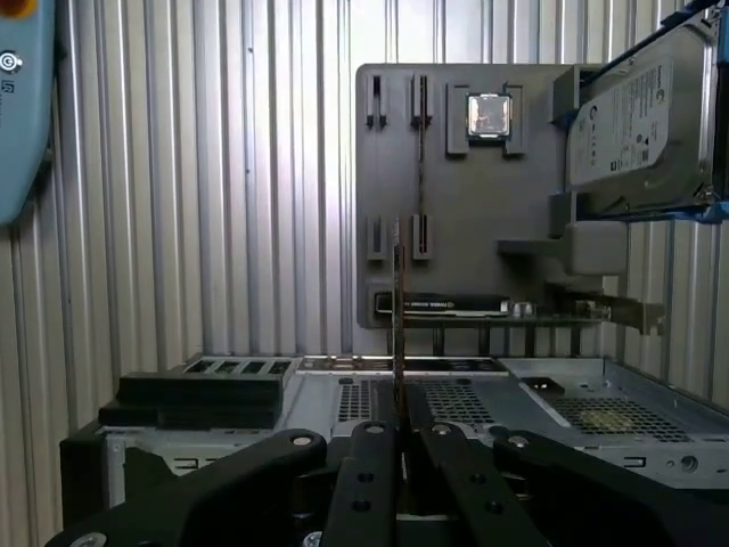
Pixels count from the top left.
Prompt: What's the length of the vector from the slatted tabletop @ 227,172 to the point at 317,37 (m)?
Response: 0.133 m.

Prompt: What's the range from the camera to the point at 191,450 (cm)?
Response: 21.2 cm.

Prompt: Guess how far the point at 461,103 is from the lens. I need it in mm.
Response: 353 mm.

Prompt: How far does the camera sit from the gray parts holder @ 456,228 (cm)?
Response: 36.8 cm.

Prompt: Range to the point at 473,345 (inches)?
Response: 15.1 in.

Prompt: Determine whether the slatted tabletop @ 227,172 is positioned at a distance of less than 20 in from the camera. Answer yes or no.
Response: Yes.

